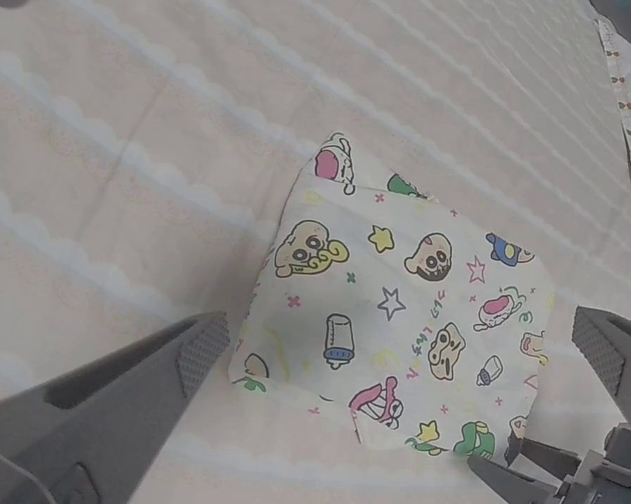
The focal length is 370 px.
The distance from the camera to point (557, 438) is 0.395 meters.
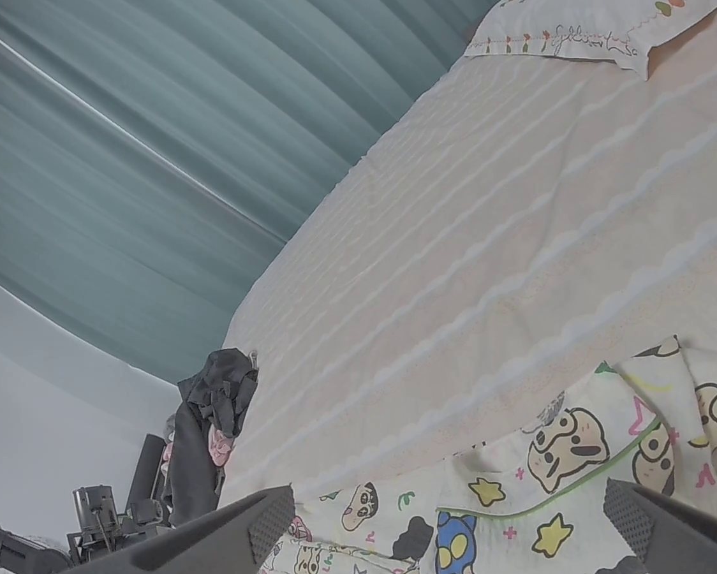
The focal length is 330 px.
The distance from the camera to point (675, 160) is 0.179 meters.
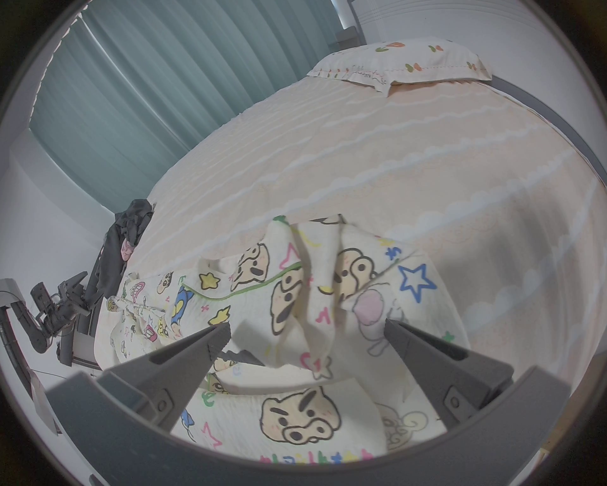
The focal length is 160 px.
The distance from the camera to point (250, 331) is 0.093 meters.
